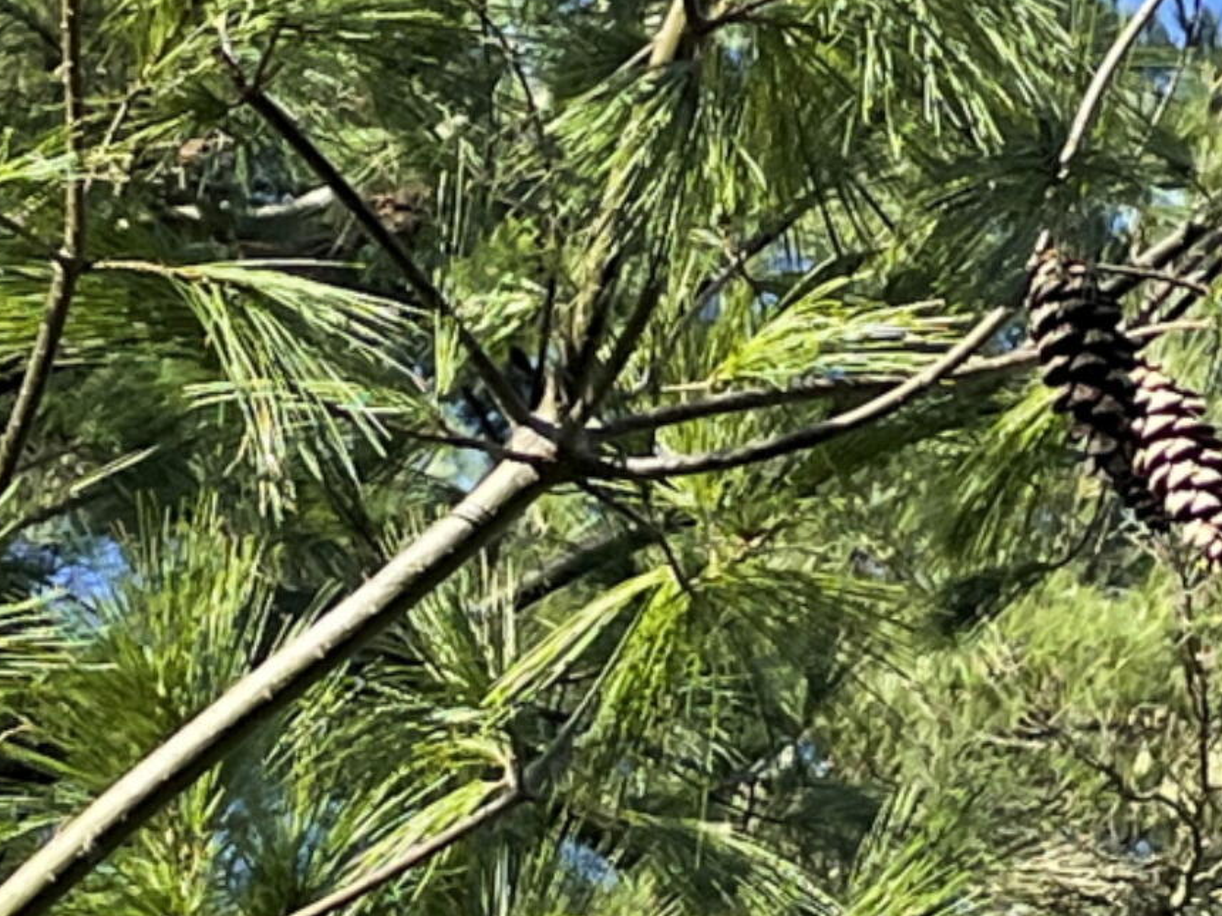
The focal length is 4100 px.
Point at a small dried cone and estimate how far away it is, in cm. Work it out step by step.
Location: (1090, 370)
Edges: (1043, 243), (1160, 531)
Span in the image = √((1160 − 1043)² + (531 − 243)²) = 311 px
Actual span ≈ 11.4 cm
Depth = focal length × actual span ÷ span in the image = 4100 × 11.4 ÷ 311 = 150.3 cm
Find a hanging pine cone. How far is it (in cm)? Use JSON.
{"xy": [1141, 418], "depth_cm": 151.4}
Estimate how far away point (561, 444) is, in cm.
149.8
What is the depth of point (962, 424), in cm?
175.7
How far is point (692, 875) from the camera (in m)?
1.881
